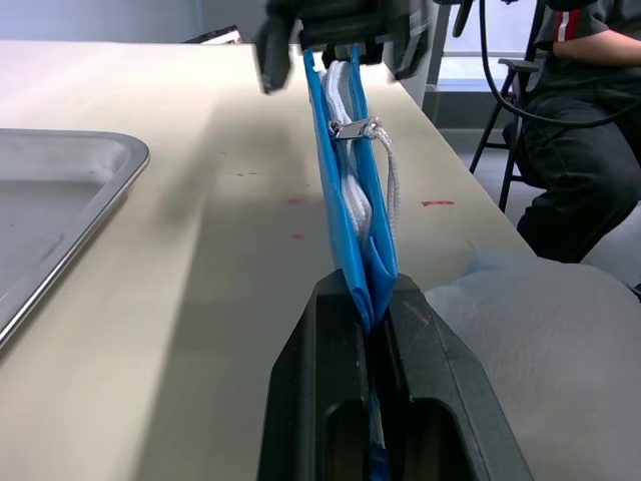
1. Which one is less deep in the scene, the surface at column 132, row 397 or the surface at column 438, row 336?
The surface at column 438, row 336.
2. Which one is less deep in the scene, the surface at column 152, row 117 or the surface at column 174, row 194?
The surface at column 174, row 194.
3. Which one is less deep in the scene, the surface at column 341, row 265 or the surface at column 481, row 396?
The surface at column 481, row 396.
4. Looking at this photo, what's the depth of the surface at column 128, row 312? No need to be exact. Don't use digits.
Eighteen centimetres.
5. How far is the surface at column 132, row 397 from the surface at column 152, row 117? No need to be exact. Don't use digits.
Thirty centimetres.
